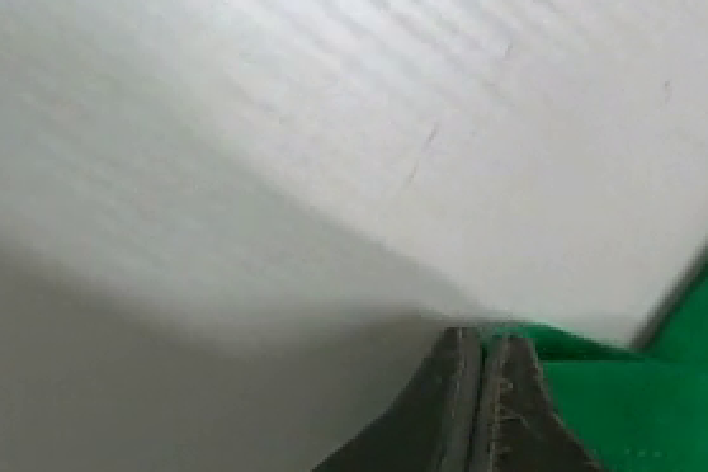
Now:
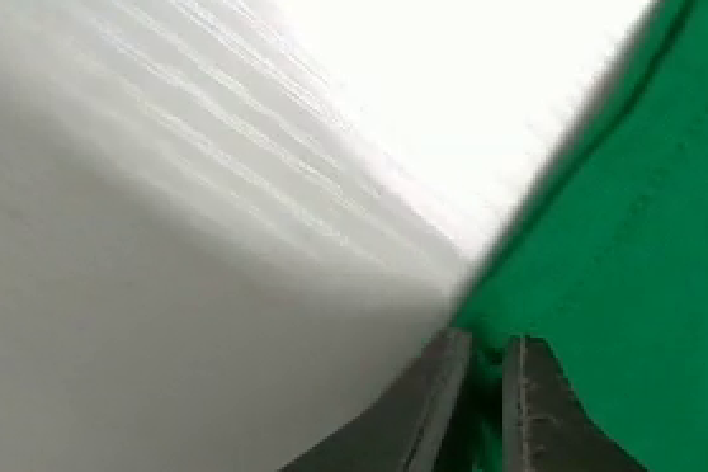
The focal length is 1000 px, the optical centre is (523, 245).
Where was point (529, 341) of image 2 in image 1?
on the gripper
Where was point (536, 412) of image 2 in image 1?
on the gripper
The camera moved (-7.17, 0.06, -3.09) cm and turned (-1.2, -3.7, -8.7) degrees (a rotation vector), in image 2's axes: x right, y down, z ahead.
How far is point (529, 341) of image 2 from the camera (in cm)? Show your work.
In image 1: it moves with the camera, so can't triangulate
Depth ≈ 14.2 cm
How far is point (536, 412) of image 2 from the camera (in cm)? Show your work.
In image 1: it moves with the camera, so can't triangulate
Depth ≈ 10.9 cm
